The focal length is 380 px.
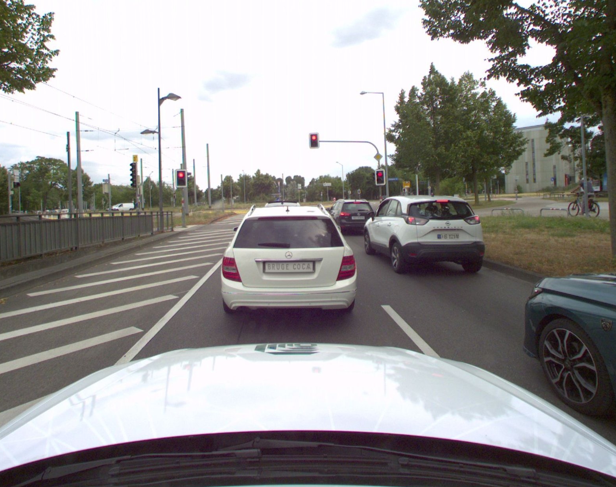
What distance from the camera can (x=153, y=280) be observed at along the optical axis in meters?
7.31

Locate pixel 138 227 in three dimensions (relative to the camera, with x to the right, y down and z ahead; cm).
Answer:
(-627, -58, 1360)

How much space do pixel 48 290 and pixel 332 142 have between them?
1985 centimetres

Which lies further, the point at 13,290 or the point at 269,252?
the point at 13,290

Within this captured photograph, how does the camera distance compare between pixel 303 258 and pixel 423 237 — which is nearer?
pixel 303 258

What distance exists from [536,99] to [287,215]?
7.02m

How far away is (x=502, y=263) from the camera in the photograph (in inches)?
326

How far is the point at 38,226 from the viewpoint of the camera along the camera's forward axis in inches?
311

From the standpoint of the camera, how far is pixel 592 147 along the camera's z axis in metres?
54.9

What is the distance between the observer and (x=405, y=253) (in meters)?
7.66

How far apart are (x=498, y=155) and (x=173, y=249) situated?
121 ft

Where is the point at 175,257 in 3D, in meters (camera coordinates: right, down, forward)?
(-3.62, 0.35, 10.20)

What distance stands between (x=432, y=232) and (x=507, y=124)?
3687 centimetres

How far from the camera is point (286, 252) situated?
4.42 metres

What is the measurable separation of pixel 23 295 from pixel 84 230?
4.07 meters

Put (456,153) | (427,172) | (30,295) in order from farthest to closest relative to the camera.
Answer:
(427,172) → (456,153) → (30,295)

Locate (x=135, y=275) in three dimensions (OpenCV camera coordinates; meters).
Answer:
(-3.58, 0.64, 7.75)

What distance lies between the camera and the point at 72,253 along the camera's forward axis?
8.87 metres

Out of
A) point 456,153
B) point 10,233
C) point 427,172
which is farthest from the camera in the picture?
point 427,172

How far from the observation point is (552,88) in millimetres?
7971

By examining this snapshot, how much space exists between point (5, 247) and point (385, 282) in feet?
23.5

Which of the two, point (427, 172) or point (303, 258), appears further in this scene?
point (427, 172)

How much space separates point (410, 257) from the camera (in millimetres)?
7628
